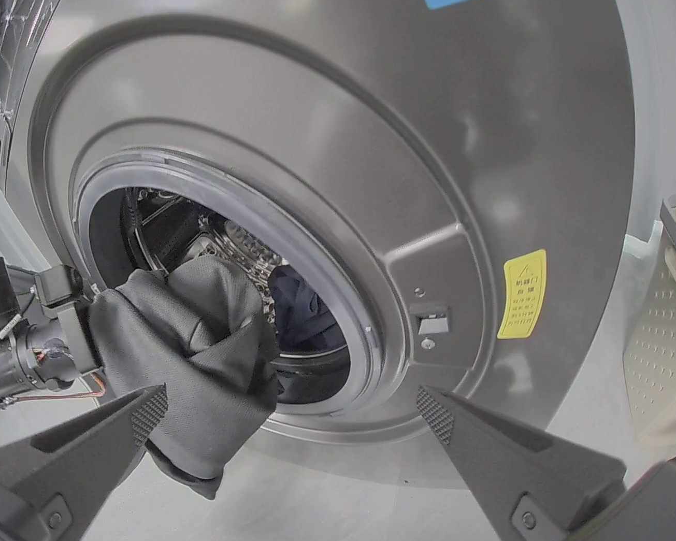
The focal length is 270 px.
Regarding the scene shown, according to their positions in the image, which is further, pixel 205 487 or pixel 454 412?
pixel 205 487

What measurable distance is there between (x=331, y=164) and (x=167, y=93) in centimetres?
8.9

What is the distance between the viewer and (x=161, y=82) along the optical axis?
93mm

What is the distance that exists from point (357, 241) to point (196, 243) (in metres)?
0.513

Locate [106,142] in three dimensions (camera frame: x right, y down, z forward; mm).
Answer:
(-149, -84, 124)

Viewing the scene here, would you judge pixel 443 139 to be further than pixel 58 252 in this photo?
No

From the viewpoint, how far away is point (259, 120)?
101 mm

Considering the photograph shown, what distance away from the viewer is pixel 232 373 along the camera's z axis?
16.7cm

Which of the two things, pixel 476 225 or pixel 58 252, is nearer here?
pixel 476 225

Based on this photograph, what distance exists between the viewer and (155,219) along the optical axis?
0.421 m

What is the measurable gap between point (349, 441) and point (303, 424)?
2.52 inches

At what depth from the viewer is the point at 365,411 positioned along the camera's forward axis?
9.84 inches

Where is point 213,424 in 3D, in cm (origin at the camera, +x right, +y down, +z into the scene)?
(-8.0, 10.7, 15.6)

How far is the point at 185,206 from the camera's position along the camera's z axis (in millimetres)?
477

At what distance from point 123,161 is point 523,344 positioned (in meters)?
0.261

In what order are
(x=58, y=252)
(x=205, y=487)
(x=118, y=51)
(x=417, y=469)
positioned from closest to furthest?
(x=118, y=51) < (x=205, y=487) < (x=58, y=252) < (x=417, y=469)

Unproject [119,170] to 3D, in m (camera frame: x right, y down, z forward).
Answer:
(-0.134, -0.063, 0.126)

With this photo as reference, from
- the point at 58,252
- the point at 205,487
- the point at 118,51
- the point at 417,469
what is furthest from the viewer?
the point at 417,469

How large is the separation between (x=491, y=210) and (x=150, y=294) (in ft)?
0.675

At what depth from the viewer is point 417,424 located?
0.241 metres

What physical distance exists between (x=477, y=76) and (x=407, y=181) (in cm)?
4.6

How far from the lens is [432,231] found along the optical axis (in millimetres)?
117

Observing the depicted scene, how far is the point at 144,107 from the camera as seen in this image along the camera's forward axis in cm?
10.3
